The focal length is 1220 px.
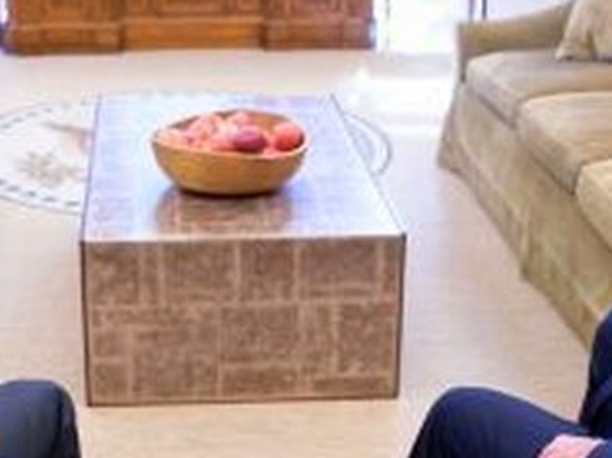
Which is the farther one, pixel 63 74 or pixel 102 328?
pixel 63 74

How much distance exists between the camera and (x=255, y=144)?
2877 mm

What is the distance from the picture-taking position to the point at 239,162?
9.23ft

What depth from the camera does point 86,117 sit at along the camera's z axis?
15.7 feet

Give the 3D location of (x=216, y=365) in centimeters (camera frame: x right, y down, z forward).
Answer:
(-21, 31, 285)

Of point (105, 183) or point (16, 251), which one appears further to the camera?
point (16, 251)

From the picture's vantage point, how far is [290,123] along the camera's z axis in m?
3.05

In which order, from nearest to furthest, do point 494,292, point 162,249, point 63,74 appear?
point 162,249
point 494,292
point 63,74

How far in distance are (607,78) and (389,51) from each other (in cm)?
214

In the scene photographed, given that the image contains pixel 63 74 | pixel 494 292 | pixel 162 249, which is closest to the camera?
pixel 162 249

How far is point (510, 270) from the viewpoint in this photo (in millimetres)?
3585

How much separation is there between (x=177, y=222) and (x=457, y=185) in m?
1.66

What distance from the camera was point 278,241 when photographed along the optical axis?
2.72 meters

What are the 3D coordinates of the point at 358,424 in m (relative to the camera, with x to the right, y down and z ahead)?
(0.12, 0.43, 2.81)

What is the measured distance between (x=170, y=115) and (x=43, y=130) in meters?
1.30

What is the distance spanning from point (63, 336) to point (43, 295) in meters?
0.25

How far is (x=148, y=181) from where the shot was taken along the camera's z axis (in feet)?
9.88

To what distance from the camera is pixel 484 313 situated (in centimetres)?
333

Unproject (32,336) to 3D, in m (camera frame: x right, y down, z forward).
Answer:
(-0.71, 0.27, 3.14)

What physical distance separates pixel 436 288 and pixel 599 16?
1137mm

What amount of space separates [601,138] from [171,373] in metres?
1.30

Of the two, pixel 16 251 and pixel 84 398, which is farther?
pixel 16 251

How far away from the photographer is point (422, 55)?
19.0 feet
